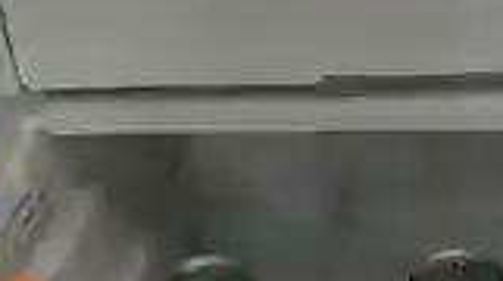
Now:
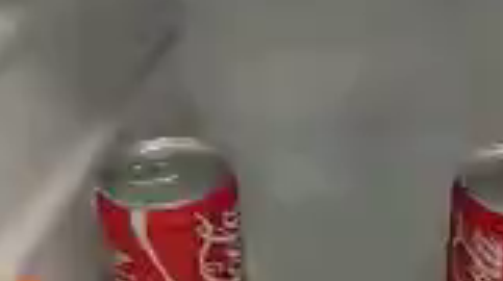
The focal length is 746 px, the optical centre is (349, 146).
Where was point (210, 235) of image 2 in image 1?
out of view
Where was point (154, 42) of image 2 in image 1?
[174, 155]
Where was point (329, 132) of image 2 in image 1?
[312, 205]
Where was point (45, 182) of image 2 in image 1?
out of view
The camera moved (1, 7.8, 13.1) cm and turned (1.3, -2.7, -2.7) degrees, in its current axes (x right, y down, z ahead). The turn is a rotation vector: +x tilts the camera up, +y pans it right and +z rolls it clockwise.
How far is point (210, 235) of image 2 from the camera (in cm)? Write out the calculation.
Same point in image 1: out of view, so can't triangulate
Estimated depth ≈ 30.4 cm
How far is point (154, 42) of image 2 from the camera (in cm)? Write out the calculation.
Same point in image 1: (174, 155)
Lens distortion: small
Corrected for the turn = (174, 155) rotated by (-1.3, 2.7, 2.7) degrees = (210, 164)
Disparity in y = 164 - 42 = 122 px
Pixels from centre = 164 - 146 = 18 px
Depth = (focal length * move down - pixels from centre * move ahead) / disparity = (746 * 7.8 - 18 * 13.1) / 122 = (5818.8 - 235.8) / 122 = 5583 / 122 = 45.8 cm
